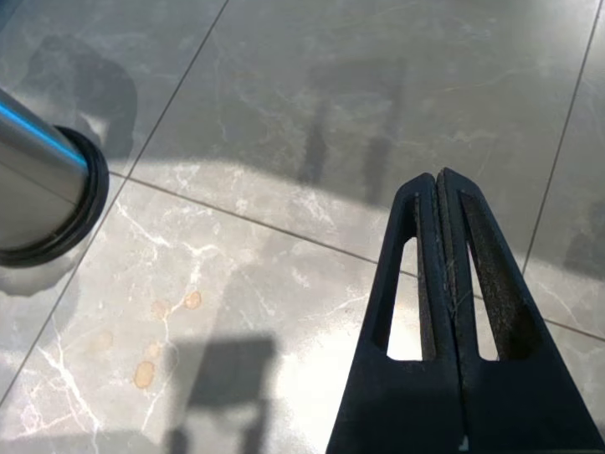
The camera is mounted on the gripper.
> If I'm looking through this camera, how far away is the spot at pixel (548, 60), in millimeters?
748 mm, roughly.
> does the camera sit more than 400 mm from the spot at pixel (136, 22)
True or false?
True.
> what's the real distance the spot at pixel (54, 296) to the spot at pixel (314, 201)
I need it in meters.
Just about 0.382 m.
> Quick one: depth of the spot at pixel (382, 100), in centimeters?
Depth: 79.1 cm.
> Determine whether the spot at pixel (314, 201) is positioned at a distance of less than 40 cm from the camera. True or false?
False.
